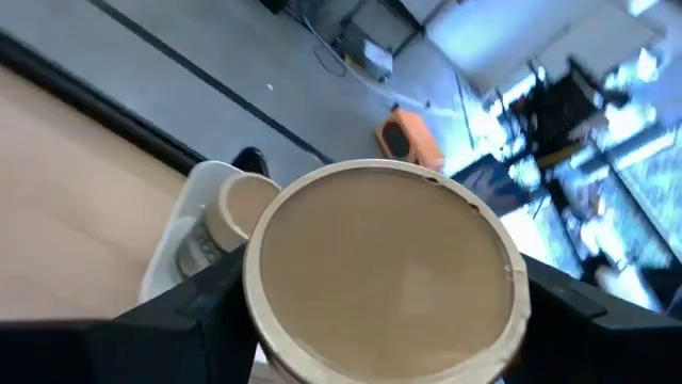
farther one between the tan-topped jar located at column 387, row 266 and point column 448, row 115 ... point column 448, row 115
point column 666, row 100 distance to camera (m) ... 2.45
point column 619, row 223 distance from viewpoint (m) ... 2.18
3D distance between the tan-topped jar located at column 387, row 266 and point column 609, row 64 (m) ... 3.69
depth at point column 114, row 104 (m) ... 0.34
